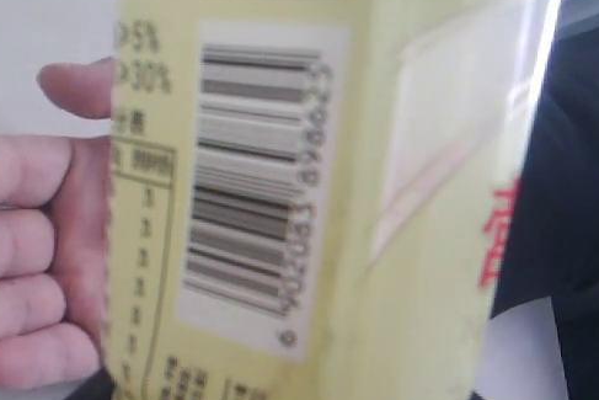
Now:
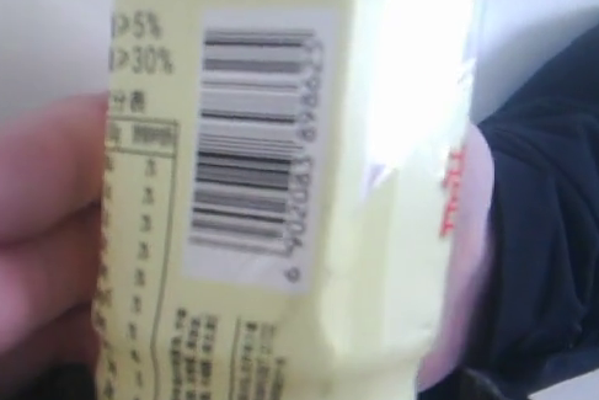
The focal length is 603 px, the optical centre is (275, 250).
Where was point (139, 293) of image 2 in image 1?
moved
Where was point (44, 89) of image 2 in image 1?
out of view
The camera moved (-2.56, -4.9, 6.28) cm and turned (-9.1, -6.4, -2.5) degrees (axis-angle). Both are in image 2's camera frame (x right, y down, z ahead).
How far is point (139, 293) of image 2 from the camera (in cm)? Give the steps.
Same point in image 1: it moved, so can't triangulate
Depth ~ 8.2 cm
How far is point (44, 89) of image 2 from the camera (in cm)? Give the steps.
Same point in image 1: out of view, so can't triangulate
Depth ~ 15.7 cm
